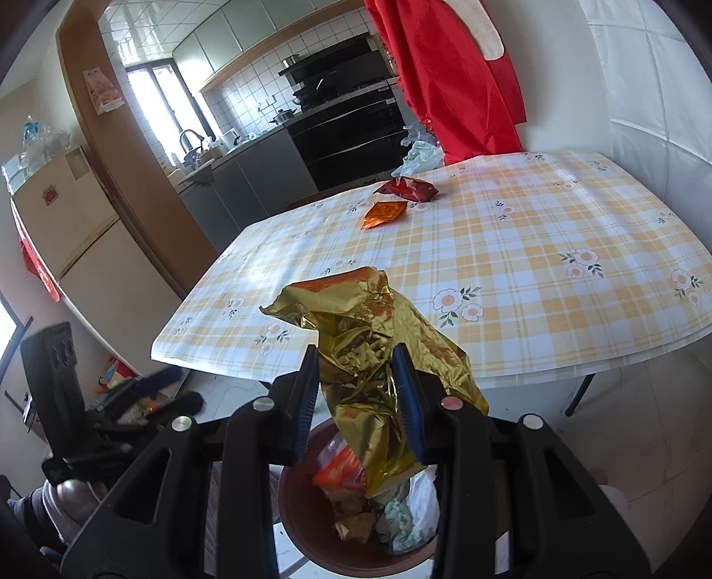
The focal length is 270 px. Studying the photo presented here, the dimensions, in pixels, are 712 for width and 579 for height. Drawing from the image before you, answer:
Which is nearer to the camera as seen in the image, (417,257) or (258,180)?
(417,257)

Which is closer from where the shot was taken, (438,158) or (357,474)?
(357,474)

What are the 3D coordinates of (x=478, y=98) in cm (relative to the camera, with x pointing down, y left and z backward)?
(-44.3, -28.7, -49.0)

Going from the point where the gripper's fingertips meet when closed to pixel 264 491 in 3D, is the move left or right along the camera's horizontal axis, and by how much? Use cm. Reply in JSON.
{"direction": "left", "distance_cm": 2.3}

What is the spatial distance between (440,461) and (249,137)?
2688mm

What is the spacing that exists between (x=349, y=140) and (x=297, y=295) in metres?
2.152

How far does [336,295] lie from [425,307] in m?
0.229

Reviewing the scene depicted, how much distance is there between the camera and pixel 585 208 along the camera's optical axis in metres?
0.336

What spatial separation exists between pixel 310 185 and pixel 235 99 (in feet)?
4.797

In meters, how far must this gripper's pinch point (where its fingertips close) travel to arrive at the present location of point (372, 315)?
0.023

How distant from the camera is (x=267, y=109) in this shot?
2.316m

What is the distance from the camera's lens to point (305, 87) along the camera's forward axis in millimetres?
2001

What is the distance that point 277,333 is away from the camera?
1.371 ft

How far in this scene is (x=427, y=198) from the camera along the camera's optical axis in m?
0.538

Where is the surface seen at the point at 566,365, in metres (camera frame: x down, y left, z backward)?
(0.079, -0.205, -0.202)

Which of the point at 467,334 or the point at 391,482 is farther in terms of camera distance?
the point at 467,334

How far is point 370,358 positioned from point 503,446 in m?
0.074

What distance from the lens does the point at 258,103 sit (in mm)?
2272

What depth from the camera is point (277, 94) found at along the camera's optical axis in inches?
86.21

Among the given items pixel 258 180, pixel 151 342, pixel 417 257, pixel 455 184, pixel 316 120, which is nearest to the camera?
pixel 417 257

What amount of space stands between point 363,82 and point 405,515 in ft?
8.626

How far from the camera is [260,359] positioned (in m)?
0.386

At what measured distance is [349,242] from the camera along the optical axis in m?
0.543

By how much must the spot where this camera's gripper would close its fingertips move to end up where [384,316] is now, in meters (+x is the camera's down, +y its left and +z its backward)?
(-0.021, -0.012, -0.005)

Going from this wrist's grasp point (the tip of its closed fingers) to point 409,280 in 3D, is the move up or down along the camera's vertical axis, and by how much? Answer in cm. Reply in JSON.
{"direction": "up", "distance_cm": 4.4}

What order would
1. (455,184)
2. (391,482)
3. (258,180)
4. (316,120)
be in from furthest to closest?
(258,180) > (316,120) > (455,184) > (391,482)

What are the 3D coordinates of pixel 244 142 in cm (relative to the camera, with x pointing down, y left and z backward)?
(-130.5, 103.2, -211.5)
